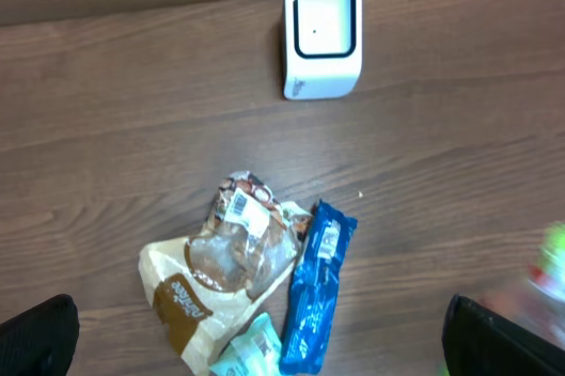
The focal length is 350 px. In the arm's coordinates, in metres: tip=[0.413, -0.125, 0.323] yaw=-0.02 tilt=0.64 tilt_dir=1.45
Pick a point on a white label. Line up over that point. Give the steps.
White label: pixel (248, 214)
Spot straight below the gripper: (234, 271)
Offset right in the picture: about 0.015 m
Offset up in the picture: about 0.064 m
Picture right, in the arm's axes = (cos(yaw), sin(yaw)) = (cos(-0.02), sin(-0.02)) = (1.000, -0.020)
Picture up, in the arm's axes = (-sin(yaw), cos(yaw)) = (0.020, 1.000)
Move = offset right * picture right + offset up * picture up = 0.015 * (1.000, -0.020) + 0.064 * (0.020, 1.000) = (0.016, 0.064) m
New position = tip + move = (0.413, -0.125) + (0.016, 0.064) = (0.429, -0.061) m
Distance to move = sqrt(0.016^2 + 0.064^2) = 0.066 m
Lined up before moving (within 0.02 m)? 0.066 >= 0.02, so no
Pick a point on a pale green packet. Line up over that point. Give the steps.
Pale green packet: pixel (246, 366)
Spot straight below the gripper: (234, 271)
Offset right in the picture: about 0.015 m
Offset up in the picture: about -0.100 m
Picture right, in the arm's axes = (cos(yaw), sin(yaw)) = (cos(-0.02), sin(-0.02)) = (1.000, -0.020)
Picture up, in the arm's axes = (-sin(yaw), cos(yaw)) = (0.020, 1.000)
Move = offset right * picture right + offset up * picture up = 0.015 * (1.000, -0.020) + (-0.100) * (0.020, 1.000) = (0.013, -0.100) m
New position = tip + move = (0.413, -0.125) + (0.013, -0.100) = (0.426, -0.225) m
Distance to move = sqrt(0.013^2 + (-0.100)^2) = 0.101 m
Lined up before moving (within 0.02 m)? 0.101 >= 0.02, so no
